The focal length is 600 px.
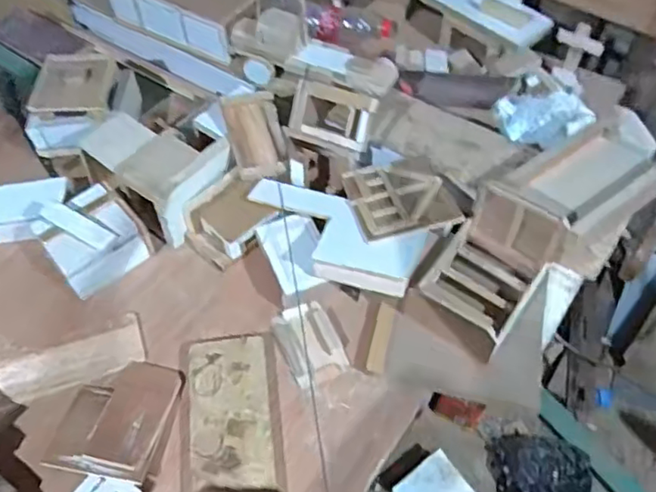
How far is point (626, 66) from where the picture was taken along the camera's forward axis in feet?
3.91

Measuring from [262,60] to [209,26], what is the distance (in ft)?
0.40

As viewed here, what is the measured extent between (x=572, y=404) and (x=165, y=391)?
1.11m

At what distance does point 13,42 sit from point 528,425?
54.84 inches

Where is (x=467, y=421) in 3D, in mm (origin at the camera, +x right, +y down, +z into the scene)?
(334, 423, 1455)

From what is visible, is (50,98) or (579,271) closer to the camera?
(579,271)

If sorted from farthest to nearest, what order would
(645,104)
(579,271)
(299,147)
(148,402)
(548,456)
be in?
(548,456) > (645,104) > (299,147) > (579,271) > (148,402)

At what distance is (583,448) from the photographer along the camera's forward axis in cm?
143.9

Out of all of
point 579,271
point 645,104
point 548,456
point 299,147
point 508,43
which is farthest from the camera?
point 548,456

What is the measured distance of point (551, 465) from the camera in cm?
138.6

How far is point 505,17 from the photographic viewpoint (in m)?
1.06

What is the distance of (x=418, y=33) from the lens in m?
1.16

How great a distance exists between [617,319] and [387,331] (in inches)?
42.02

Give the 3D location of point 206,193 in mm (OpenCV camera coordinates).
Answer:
(-170, -74, 840)

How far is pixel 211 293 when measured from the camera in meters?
0.81

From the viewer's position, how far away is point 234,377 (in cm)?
73.0

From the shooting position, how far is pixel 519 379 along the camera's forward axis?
0.76 m

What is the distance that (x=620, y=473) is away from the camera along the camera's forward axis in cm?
142.8

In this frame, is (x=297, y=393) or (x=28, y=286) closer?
(x=297, y=393)

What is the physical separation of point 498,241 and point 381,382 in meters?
0.24

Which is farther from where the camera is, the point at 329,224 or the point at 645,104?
the point at 645,104

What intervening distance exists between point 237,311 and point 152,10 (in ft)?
1.91

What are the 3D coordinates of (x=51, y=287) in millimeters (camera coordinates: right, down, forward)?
(-387, 58, 832)
